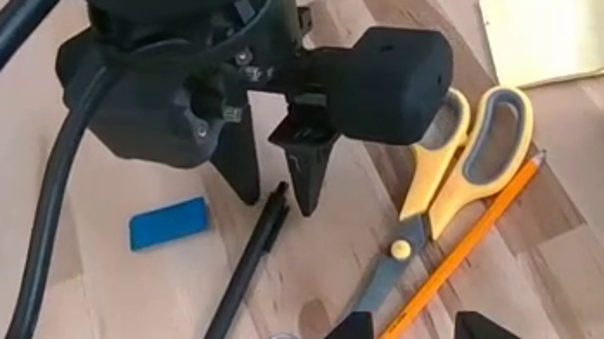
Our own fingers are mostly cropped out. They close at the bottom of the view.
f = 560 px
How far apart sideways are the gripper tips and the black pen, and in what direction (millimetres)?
left 63 millimeters
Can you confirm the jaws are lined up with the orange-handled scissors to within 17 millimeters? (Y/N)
N
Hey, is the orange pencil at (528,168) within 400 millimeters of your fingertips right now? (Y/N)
Y
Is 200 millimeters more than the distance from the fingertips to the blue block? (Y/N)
N
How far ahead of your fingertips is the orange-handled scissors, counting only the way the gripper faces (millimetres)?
198 millimeters
